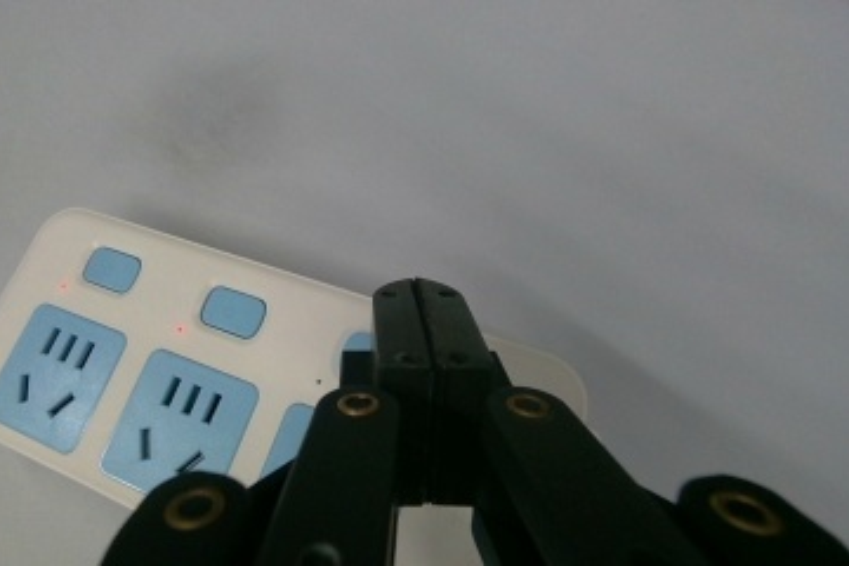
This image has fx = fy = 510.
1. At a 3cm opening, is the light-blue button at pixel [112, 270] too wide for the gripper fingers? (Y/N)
N
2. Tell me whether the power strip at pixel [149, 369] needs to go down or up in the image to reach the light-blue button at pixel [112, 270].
up
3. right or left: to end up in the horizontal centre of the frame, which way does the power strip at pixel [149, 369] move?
right
